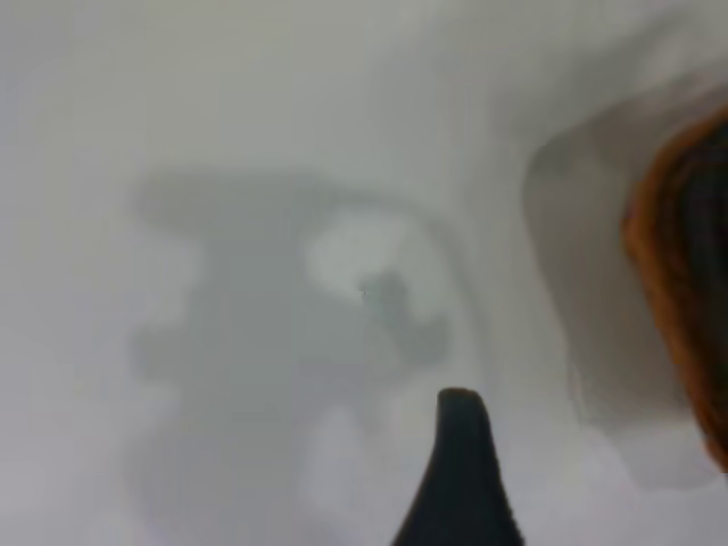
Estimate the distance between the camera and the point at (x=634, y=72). around 36.9 cm
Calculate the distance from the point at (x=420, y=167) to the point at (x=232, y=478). around 19.0 cm
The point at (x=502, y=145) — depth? around 36.7 cm
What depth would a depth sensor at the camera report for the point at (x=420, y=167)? around 36.3 cm
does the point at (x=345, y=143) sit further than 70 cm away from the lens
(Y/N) N
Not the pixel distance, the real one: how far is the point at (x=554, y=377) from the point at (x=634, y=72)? around 16.8 cm
